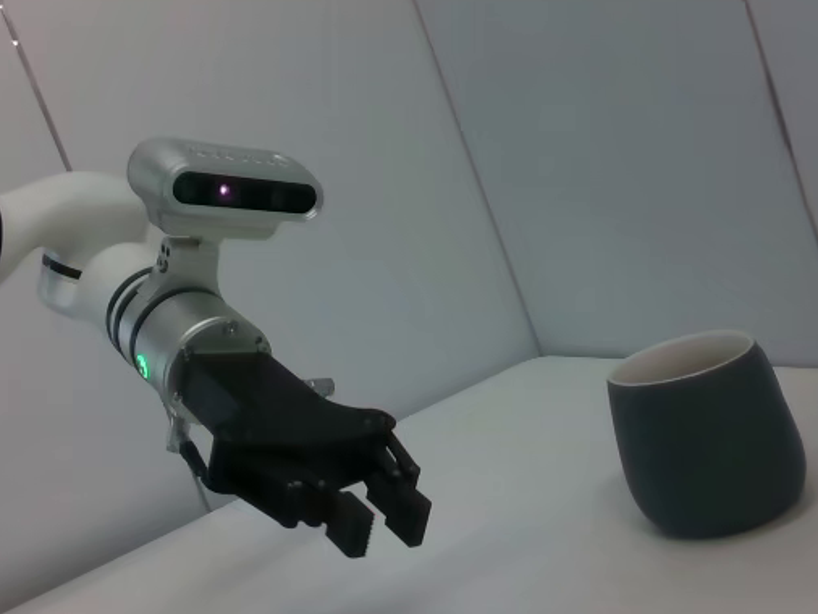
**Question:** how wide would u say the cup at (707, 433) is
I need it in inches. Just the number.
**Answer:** 3.5

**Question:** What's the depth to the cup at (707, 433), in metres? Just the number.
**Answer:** 0.498

